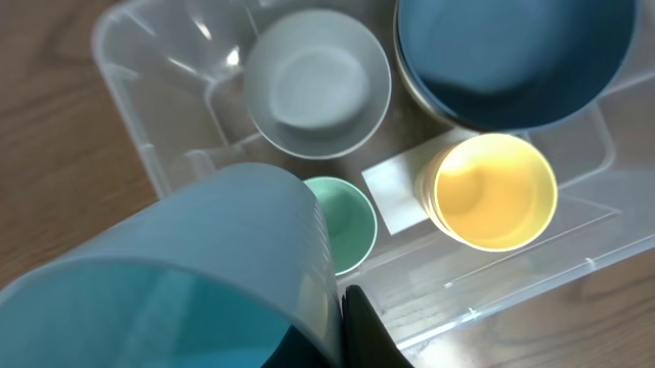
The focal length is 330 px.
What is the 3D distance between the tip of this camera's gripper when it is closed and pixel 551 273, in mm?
191

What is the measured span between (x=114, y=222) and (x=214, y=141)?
0.458ft

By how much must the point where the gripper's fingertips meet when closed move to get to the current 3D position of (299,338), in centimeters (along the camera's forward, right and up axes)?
(-3.2, -0.5, 0.4)

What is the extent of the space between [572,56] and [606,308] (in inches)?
10.20

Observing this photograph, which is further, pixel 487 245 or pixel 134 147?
pixel 134 147

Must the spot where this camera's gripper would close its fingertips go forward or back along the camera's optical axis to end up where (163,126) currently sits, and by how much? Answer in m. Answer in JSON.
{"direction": "forward", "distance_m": 0.141}

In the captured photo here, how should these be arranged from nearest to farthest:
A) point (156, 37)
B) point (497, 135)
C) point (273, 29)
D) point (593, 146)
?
point (497, 135) → point (156, 37) → point (273, 29) → point (593, 146)

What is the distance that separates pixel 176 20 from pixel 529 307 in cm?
41.4

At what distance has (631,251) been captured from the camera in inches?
8.13

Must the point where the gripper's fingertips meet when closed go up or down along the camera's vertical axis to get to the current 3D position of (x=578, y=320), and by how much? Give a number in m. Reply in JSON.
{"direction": "down", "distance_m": 0.108}

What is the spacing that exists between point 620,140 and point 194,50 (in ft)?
1.433

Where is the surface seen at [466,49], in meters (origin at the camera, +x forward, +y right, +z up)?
(0.301, 0.124, 0.123)

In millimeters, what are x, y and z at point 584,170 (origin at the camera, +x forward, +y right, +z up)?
(332, 258, 15)

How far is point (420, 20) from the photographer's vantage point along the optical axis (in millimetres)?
288

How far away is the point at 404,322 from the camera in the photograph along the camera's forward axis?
347 millimetres

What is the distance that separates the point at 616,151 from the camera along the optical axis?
331mm

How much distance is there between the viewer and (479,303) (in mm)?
216

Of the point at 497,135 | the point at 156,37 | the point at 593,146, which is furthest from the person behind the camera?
the point at 593,146

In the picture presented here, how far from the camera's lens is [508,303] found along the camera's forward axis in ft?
0.679

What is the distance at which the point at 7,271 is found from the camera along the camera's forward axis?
1.174 ft

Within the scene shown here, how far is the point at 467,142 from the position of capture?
0.696 ft

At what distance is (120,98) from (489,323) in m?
0.385

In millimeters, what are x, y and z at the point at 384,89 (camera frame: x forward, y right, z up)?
(277, 46, 80)

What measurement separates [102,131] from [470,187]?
1.220 ft

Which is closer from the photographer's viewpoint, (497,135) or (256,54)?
(497,135)

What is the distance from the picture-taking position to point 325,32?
288mm

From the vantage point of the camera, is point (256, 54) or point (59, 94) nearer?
point (256, 54)
